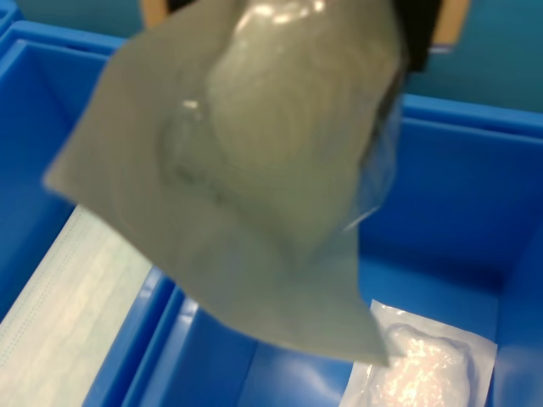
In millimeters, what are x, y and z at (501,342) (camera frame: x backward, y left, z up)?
(-294, -127, -78)

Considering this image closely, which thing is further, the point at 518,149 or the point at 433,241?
the point at 433,241

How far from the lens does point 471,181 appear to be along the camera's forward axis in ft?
0.897

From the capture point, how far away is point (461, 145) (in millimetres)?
257

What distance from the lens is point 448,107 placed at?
0.818 ft

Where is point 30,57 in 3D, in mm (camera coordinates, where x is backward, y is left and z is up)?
(-302, 138, 83)

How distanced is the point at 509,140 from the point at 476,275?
0.115 meters

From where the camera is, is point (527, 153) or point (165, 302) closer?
point (165, 302)

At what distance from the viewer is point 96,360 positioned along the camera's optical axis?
293 mm

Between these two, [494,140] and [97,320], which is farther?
[97,320]

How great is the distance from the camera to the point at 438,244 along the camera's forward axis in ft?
1.062

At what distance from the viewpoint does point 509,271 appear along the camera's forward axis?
0.314m

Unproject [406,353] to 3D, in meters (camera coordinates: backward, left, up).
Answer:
(-0.283, -0.071, -0.081)

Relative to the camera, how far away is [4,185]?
30.4 cm

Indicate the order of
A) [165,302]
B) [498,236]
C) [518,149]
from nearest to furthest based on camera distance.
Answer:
[165,302]
[518,149]
[498,236]

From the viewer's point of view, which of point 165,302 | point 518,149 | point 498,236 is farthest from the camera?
point 498,236

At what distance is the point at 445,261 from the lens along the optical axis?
1.098ft

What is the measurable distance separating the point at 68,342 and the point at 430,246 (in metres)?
0.223

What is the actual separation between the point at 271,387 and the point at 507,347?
130 mm

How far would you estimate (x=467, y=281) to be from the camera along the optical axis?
0.331 metres

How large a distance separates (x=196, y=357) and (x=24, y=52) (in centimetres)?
20.1

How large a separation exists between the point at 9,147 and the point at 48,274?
8.1cm

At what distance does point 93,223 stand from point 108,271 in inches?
1.59
